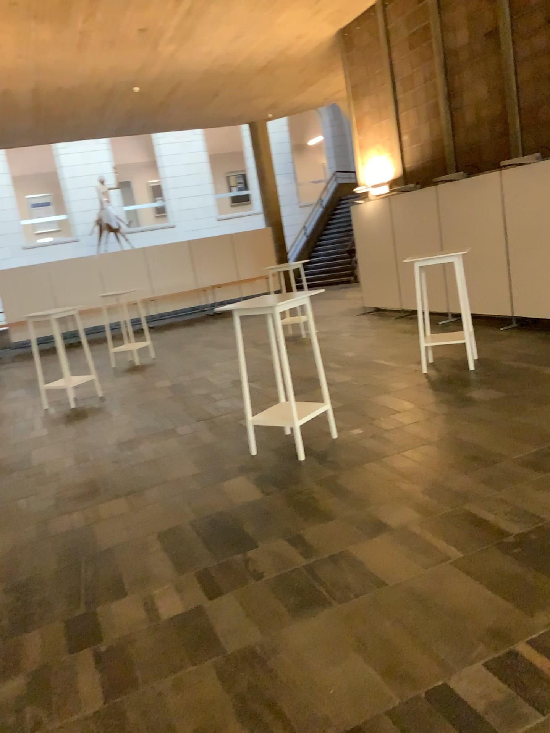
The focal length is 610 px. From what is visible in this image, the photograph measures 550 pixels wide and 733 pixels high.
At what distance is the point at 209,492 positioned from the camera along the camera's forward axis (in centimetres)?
411

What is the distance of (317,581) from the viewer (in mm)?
2855

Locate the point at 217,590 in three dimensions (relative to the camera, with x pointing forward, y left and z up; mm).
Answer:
(2924, 268, -1110)

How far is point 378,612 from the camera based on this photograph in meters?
2.55

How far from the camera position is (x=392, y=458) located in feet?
13.6

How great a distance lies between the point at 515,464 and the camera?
12.3 ft

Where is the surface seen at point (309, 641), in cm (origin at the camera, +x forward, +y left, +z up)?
(244, -14, -113)

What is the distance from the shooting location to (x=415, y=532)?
3143 millimetres

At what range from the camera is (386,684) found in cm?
215

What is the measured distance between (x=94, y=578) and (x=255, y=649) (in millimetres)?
1173

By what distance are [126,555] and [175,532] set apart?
1.02 ft

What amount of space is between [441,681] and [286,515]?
5.14 feet

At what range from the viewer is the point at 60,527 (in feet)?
13.0

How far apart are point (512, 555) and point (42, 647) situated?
2.16m

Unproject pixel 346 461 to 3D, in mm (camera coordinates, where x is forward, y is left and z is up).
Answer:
(4242, -508, -714)

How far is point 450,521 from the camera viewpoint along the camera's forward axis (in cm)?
319

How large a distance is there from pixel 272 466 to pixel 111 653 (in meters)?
1.98
